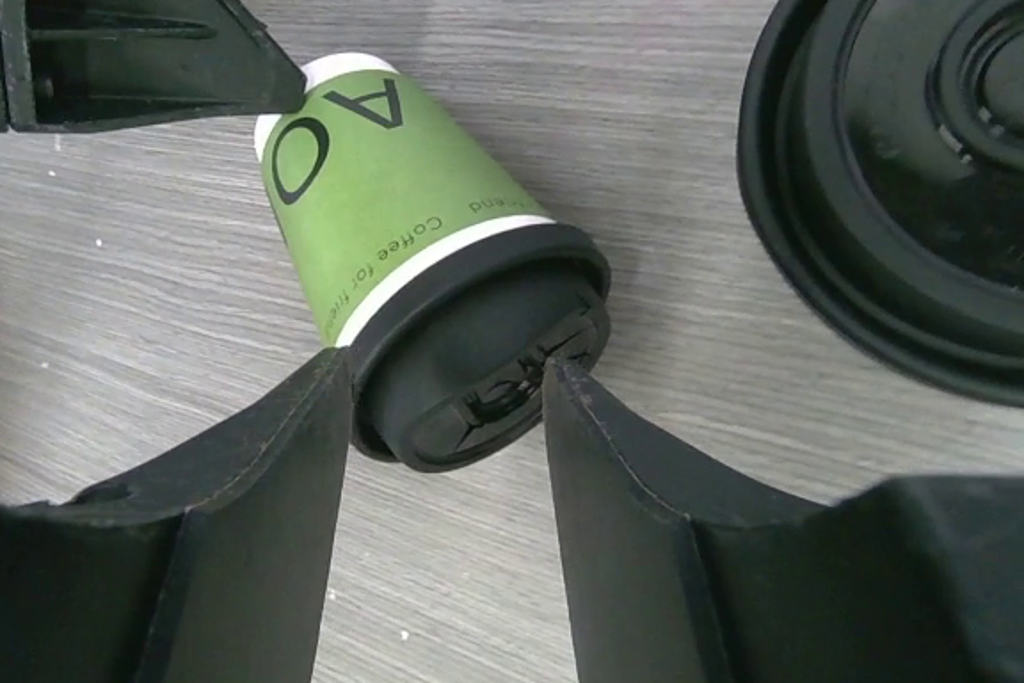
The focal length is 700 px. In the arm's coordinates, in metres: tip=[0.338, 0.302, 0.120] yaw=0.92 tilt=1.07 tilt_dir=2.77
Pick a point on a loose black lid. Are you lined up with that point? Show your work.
Loose black lid: pixel (898, 136)
Going straight down, the gripper lands at: (469, 379)
Offset right in the image ≈ 0.083 m
Offset up in the image ≈ 0.035 m
Image right, in the arm's axes = (cos(yaw), sin(yaw)) = (cos(0.92), sin(0.92)) = (0.606, 0.796)
Image up, in the arm's axes = (-sin(yaw), cos(yaw)) = (-0.796, 0.606)
Move = offset right × image right + offset up × image up = 0.083 × (0.606, 0.796) + 0.035 × (-0.796, 0.606) = (0.022, 0.087) m
New position = tip + move = (0.338, 0.302) + (0.022, 0.087) = (0.360, 0.389) m
Distance to move = √(0.022² + 0.087²) = 0.090 m
Lined up (within 0.02 m)? 0.090 ≥ 0.02, so no
